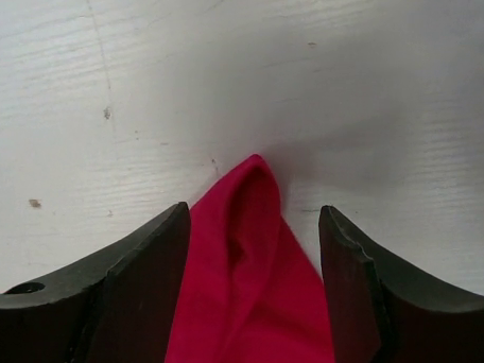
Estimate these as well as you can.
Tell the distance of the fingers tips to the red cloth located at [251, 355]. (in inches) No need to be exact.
Estimated at 4 inches.
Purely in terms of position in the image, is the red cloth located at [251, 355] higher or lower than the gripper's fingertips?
The red cloth located at [251, 355] is lower in the image.
